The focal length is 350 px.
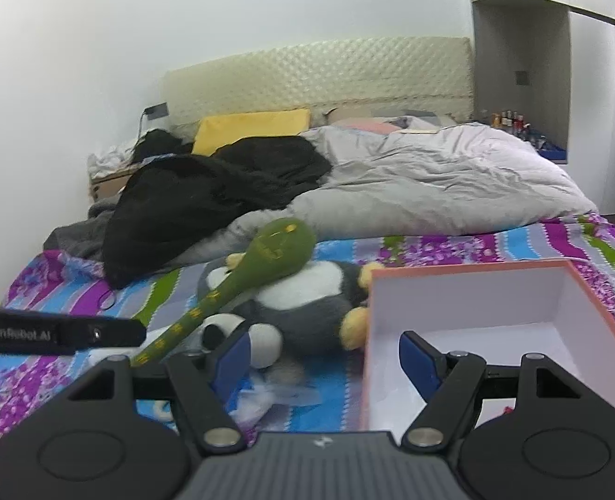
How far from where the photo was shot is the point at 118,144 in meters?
1.975

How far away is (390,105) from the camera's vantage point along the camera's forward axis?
1.796 metres

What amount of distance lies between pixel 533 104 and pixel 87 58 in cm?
274.1

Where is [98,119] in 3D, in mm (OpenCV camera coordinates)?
(-1311, -812, 1766)

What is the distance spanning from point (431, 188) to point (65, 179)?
180.5cm

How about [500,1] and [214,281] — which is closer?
[214,281]

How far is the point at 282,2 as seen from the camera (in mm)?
1613

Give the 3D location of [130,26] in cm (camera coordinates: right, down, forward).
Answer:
(-116.4, -143.8, 167.6)

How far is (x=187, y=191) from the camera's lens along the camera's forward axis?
2.405 feet

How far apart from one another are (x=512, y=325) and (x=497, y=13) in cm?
194.3

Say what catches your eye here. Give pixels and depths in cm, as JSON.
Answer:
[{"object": "orange-walled white box", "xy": [599, 311], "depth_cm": 31.3}]

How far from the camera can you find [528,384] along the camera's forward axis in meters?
0.066

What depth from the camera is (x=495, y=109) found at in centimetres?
174.1

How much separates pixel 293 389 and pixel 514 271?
34.9cm

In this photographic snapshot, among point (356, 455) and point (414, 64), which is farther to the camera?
point (414, 64)

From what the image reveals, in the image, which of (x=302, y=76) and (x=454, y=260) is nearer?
(x=454, y=260)

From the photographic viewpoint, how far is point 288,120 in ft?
5.785

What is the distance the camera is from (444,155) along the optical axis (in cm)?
102.3
